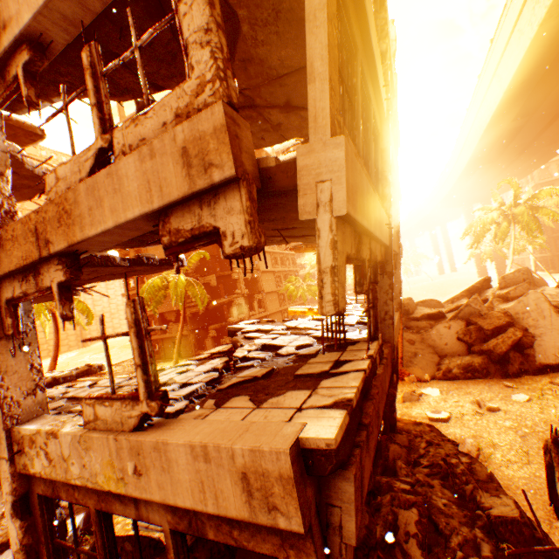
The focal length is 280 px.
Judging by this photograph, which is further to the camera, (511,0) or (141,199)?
(511,0)

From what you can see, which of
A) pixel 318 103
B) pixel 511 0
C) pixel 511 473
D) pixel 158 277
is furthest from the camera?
pixel 158 277

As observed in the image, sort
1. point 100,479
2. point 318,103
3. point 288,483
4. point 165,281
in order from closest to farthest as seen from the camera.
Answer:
point 288,483, point 318,103, point 100,479, point 165,281

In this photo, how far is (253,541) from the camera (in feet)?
8.63

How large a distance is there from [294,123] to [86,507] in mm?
10872

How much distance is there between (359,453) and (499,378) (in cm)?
1049

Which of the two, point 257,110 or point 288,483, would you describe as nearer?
point 288,483

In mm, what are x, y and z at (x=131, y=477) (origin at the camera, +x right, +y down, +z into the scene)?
(-1672, 2234, 3156)

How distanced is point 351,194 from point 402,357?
34.7 ft

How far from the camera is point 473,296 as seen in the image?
40.3 feet

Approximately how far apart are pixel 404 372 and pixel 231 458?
34.6 feet

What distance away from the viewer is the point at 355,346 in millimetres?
5219

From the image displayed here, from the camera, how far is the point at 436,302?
16500 mm

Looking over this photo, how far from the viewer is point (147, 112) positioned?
303cm

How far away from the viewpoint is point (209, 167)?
98.3 inches

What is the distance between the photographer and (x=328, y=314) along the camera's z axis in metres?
2.56

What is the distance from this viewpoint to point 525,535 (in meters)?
3.79

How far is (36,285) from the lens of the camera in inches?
163

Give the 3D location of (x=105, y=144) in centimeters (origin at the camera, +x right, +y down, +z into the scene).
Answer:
(-202, -157, 325)

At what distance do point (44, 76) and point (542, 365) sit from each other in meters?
15.6

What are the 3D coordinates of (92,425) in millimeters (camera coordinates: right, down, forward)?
(-2405, 1878, 3588)

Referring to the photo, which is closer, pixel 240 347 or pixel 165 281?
pixel 240 347

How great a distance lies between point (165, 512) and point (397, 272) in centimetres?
1060
